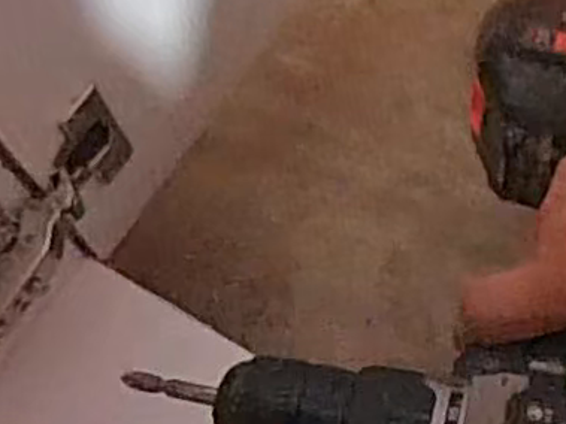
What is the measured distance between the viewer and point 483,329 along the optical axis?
363 mm

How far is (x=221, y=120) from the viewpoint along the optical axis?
0.57 metres

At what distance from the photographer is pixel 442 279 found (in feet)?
1.77

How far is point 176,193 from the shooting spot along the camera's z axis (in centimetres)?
55.4

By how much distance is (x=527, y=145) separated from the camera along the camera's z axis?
418mm

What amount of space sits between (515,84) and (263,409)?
0.18m

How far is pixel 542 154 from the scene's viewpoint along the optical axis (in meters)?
0.41

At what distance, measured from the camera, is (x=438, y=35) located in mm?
591

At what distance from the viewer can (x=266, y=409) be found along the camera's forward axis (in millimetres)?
359

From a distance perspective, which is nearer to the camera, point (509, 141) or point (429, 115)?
point (509, 141)

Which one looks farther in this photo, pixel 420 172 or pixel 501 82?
pixel 420 172

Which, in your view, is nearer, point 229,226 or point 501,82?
point 501,82

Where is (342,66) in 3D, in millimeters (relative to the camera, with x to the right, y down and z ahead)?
(35, -85, 586)

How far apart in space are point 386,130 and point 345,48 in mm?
57

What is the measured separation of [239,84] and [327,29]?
64mm

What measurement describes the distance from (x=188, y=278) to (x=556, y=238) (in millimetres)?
243

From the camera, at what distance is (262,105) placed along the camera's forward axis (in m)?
0.58

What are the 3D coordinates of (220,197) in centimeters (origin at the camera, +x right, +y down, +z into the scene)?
(-3.4, -0.8, 55.5)

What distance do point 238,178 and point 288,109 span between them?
5.2 cm

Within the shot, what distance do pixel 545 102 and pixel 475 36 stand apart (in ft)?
0.60

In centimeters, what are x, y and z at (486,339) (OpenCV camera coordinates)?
(7.5, 4.7, 36.3)
